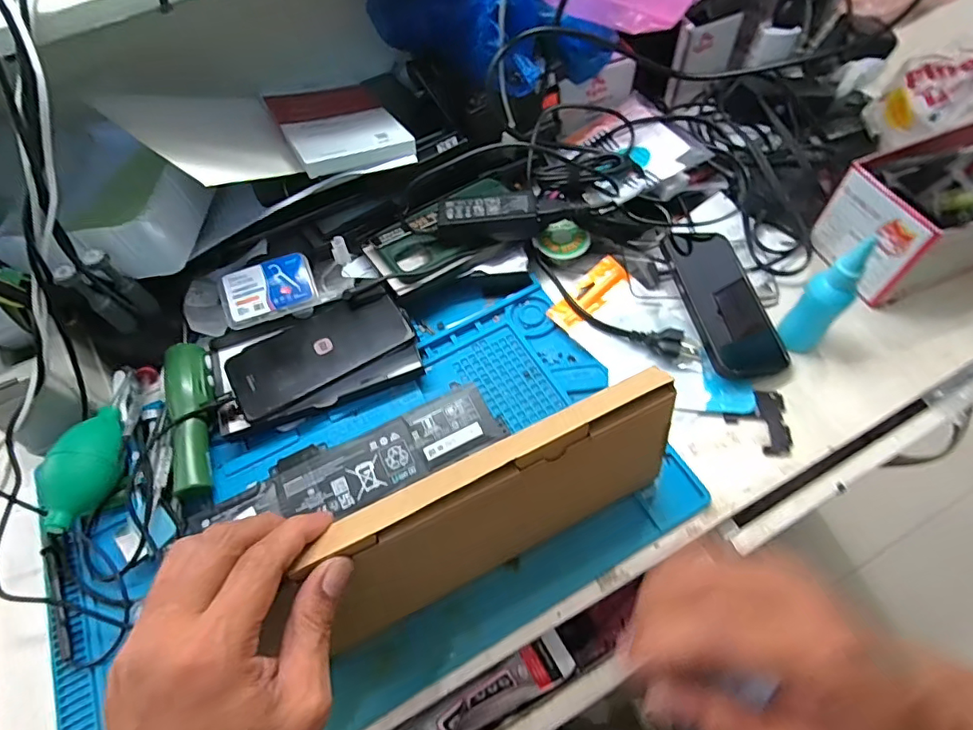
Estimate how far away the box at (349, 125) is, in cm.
50.1
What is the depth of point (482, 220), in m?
0.477
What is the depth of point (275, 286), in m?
0.469
